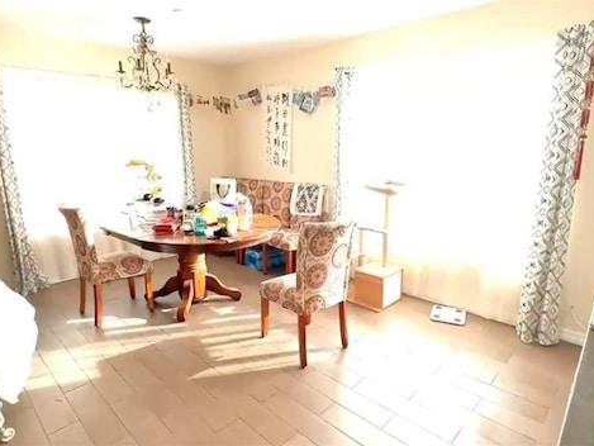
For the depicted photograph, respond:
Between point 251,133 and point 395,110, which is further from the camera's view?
point 251,133

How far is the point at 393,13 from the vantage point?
2.79m

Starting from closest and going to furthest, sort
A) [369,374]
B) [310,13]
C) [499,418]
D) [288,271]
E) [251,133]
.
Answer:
[499,418] → [369,374] → [310,13] → [288,271] → [251,133]

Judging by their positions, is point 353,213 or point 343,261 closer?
point 343,261

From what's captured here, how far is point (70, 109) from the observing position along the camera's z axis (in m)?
3.57

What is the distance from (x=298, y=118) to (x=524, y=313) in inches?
106

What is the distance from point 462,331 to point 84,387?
246 cm

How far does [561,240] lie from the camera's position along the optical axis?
238 centimetres

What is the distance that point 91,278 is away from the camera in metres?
2.78

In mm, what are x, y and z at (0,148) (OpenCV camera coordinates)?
(-2443, -611, 3181)

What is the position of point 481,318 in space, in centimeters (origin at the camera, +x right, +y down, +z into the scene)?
(142, 73, 294)

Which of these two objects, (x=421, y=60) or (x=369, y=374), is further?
(x=421, y=60)

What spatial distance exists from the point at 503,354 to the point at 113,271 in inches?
108

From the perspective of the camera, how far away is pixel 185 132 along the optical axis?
4.32 m

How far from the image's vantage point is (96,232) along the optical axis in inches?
153

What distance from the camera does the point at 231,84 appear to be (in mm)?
4728

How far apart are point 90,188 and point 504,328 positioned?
383cm

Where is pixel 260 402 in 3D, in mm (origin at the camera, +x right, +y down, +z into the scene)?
(-192, 939, 2018)

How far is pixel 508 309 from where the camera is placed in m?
2.83

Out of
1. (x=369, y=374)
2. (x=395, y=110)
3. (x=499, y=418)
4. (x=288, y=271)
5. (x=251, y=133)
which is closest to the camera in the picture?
(x=499, y=418)

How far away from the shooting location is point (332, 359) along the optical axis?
242 centimetres

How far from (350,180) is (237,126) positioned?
1.88 metres

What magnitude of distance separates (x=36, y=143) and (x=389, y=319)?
339 cm
